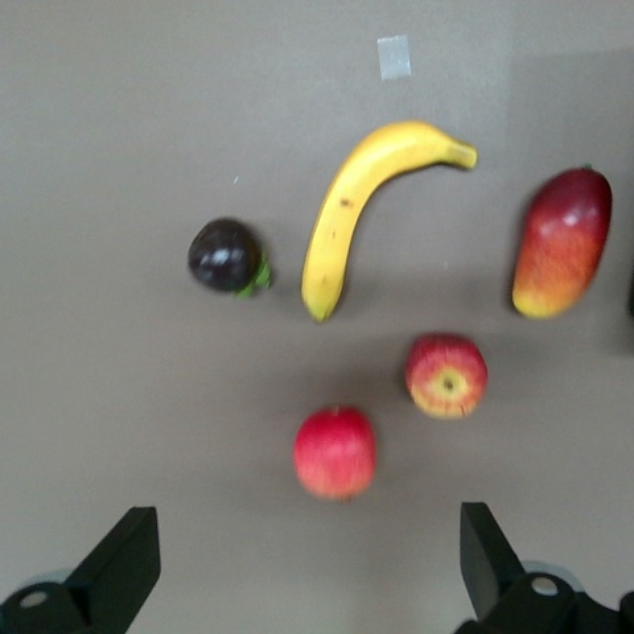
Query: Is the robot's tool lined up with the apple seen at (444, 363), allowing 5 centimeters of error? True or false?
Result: False
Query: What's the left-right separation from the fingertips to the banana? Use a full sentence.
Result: The lateral move that lines the hand up with the banana is 5.1 centimeters right.
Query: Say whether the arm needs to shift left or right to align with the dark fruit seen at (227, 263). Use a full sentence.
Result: To line up with the dark fruit seen at (227, 263), the gripper must shift left.
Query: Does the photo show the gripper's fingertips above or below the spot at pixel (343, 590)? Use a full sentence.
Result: The gripper's fingertips appear above the spot at pixel (343, 590) in the photo.
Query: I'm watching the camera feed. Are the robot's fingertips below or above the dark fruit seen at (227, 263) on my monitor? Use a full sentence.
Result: In the frame, the robot's fingertips are below the dark fruit seen at (227, 263).
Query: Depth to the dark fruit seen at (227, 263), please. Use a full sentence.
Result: The distance between the camera and the dark fruit seen at (227, 263) comes out to 40.4 centimeters.
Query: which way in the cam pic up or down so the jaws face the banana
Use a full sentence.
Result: For pointing at the banana, the required shift in the wrist image is up.
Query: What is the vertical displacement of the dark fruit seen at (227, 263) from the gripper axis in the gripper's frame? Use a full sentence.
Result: In the wrist view, the vertical jog that puts the tool tip in line with the dark fruit seen at (227, 263) is 8.8 centimeters up.
